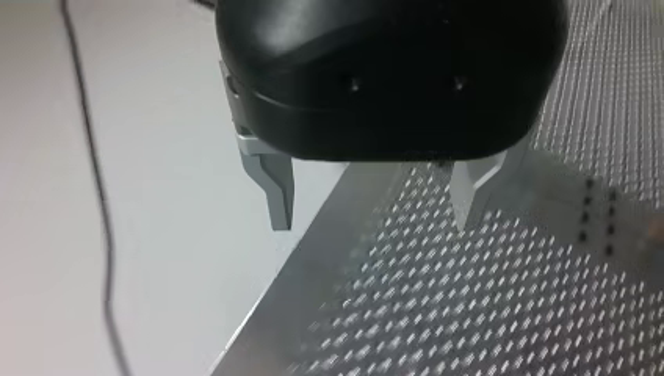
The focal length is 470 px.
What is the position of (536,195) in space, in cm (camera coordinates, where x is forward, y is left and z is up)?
(53.8, -22.4, 0.9)

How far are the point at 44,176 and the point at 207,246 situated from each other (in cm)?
16.3

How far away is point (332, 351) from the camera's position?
37.3cm

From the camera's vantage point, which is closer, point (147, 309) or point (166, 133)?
point (147, 309)

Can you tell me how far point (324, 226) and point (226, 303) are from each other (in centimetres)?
11.5

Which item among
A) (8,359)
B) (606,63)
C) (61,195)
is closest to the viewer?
(8,359)

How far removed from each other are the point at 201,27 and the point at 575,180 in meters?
0.512

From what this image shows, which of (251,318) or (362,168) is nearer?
(251,318)

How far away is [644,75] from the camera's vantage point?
2.520ft

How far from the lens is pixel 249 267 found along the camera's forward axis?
16.20 inches

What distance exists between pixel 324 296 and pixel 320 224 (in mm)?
74

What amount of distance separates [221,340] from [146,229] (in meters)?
0.125

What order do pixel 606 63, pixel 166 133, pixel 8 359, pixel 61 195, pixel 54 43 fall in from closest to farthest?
pixel 8 359 < pixel 61 195 < pixel 166 133 < pixel 54 43 < pixel 606 63

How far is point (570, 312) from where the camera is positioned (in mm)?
449

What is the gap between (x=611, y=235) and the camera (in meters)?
0.524

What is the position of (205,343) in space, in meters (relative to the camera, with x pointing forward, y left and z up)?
(0.360, 0.099, -0.106)

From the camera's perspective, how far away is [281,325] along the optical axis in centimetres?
37.7

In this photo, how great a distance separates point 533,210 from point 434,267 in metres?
0.154

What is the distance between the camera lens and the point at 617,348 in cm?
43.5

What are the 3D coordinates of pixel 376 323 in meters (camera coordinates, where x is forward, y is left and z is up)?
(0.396, -0.033, -0.100)

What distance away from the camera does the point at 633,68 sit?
0.774m

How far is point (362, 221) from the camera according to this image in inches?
18.06

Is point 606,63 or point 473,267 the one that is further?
point 606,63
